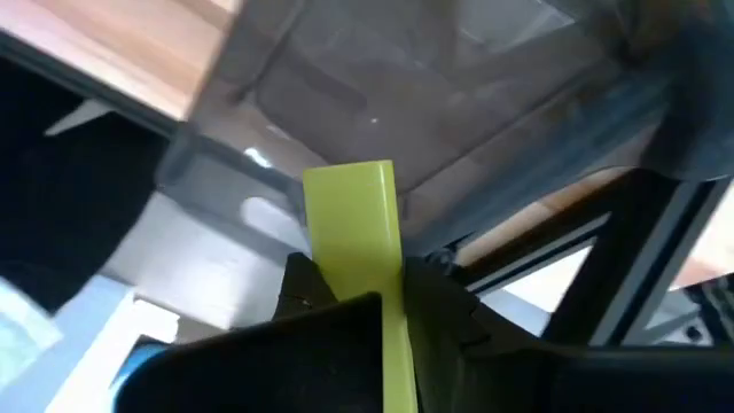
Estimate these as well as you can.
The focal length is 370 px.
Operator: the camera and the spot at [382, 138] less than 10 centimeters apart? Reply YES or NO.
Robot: NO.
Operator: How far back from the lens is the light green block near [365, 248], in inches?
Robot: That's 4.2 inches.
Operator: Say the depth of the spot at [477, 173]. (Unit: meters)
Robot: It's 0.207 meters away.
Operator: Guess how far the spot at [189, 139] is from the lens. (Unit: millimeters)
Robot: The spot at [189, 139] sits about 234 millimeters away.
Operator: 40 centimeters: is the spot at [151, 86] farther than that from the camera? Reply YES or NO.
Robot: NO.
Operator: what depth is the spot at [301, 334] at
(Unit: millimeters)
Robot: That's 53 millimeters.
